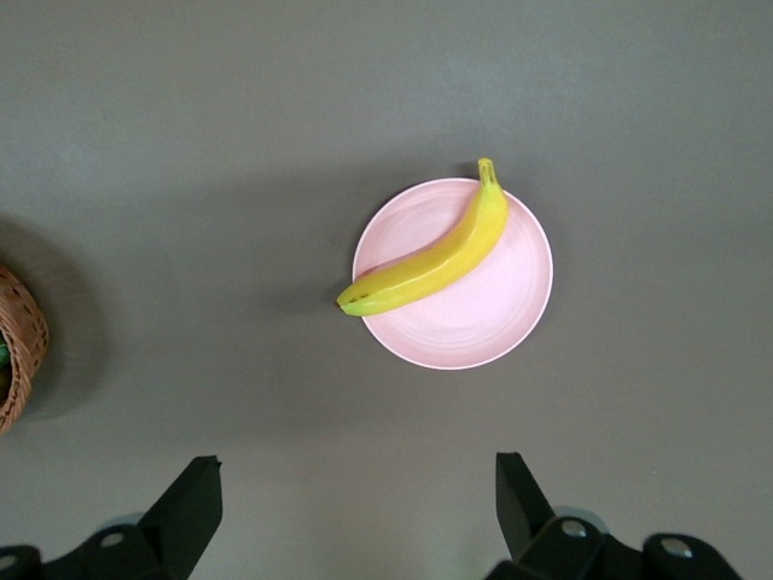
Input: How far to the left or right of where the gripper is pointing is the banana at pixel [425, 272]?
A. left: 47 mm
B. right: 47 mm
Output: B
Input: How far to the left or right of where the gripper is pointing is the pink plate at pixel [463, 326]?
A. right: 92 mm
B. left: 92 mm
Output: A
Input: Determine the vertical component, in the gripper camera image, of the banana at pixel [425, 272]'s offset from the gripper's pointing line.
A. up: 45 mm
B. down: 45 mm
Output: A
